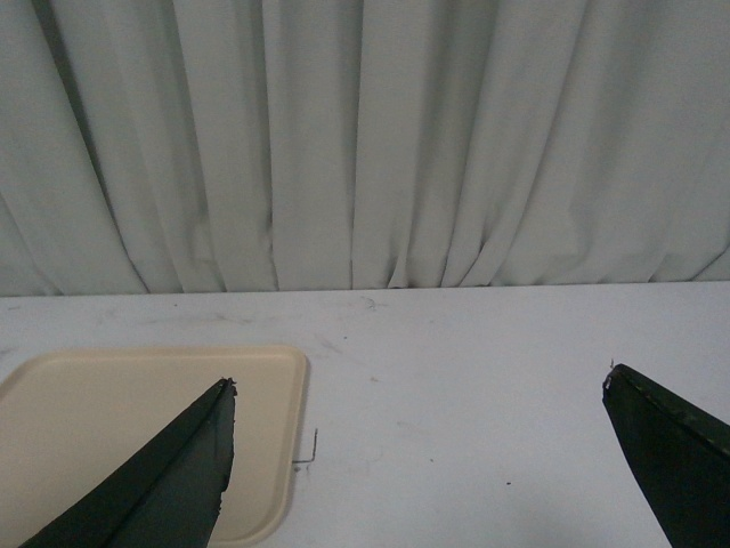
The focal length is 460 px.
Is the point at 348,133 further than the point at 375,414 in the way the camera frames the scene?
Yes

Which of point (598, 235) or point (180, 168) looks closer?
point (180, 168)

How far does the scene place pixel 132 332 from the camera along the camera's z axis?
1.779ft

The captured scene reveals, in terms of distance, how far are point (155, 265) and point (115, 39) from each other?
26.7cm

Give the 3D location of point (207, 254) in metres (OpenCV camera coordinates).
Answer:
(-0.198, -0.032, 0.568)

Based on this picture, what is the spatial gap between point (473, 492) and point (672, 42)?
1.504ft

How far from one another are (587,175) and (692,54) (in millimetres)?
144

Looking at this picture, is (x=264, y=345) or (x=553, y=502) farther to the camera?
(x=264, y=345)

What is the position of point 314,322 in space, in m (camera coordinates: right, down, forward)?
(-0.063, 0.053, 0.559)

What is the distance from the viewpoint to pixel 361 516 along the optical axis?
1.131 feet

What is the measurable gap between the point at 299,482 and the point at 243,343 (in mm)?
200

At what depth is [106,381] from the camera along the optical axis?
46.8 centimetres

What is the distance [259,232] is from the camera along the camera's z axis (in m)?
0.55

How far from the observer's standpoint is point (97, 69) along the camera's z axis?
0.44m

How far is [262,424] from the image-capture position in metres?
0.42

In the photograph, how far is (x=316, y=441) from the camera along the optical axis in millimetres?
405

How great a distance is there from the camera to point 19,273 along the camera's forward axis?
0.58m

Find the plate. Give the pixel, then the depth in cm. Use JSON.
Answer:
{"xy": [127, 422], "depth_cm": 42.2}
